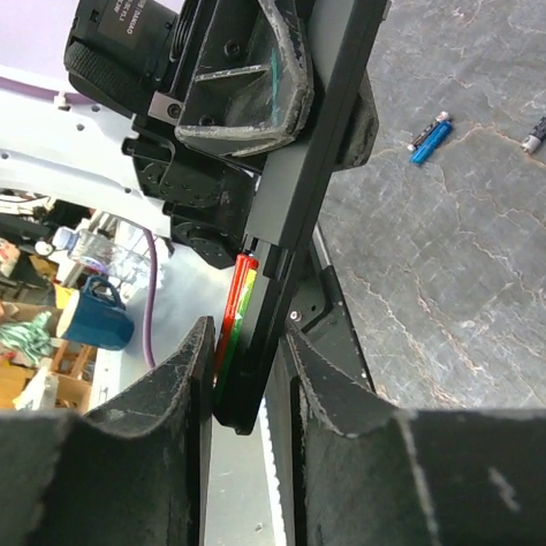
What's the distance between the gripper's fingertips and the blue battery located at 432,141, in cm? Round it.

31 cm

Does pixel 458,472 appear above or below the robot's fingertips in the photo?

below

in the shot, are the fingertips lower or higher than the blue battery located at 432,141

lower

